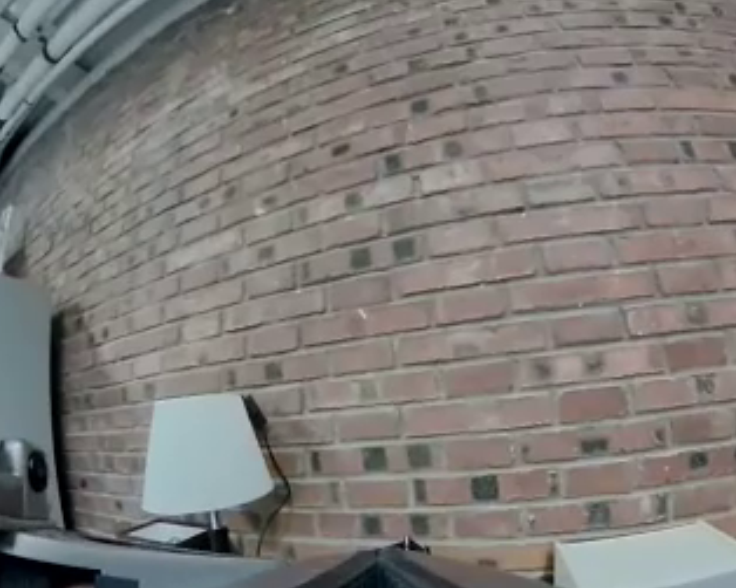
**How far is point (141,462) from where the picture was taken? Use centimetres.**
71.6

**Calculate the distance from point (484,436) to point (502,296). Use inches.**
9.0

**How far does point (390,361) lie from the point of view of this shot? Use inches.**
22.9

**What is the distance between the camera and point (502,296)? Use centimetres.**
55.0

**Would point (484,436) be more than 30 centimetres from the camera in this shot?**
yes

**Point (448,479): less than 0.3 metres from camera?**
no

